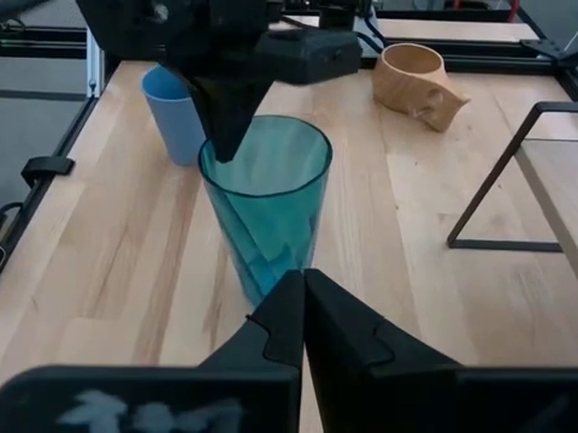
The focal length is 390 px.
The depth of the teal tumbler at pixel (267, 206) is 23.6 cm.
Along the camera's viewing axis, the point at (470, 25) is 75.1 cm out.
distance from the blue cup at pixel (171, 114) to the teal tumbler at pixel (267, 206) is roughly 23.7 cm
